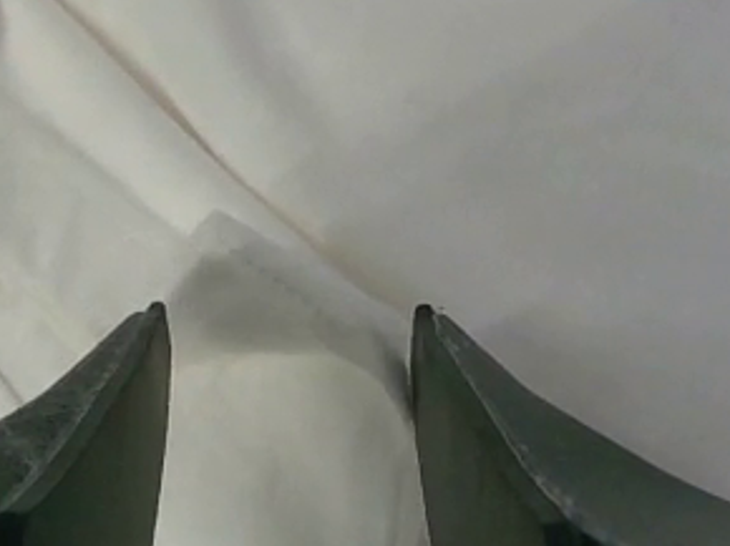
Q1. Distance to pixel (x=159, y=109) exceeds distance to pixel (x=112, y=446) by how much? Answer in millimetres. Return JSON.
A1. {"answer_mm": 79}

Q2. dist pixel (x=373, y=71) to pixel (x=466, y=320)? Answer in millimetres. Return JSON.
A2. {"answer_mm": 46}

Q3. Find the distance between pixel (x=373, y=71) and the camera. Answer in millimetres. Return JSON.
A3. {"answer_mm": 171}

